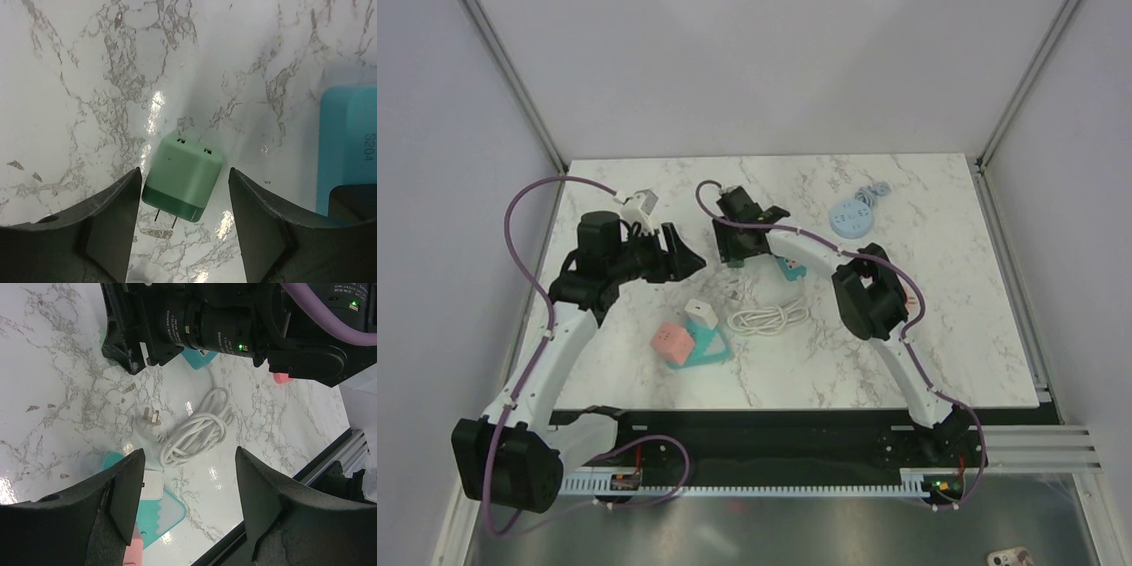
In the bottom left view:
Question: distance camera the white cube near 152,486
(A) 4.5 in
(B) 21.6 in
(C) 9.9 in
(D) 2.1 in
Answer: (C) 9.9 in

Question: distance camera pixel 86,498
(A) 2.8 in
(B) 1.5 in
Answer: (A) 2.8 in

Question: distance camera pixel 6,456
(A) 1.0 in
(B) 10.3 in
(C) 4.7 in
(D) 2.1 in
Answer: (B) 10.3 in

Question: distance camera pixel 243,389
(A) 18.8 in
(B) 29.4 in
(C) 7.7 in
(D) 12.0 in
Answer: (A) 18.8 in

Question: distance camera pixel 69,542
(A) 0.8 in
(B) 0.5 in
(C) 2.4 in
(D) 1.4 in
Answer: (C) 2.4 in

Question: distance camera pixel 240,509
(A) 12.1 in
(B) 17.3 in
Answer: (B) 17.3 in

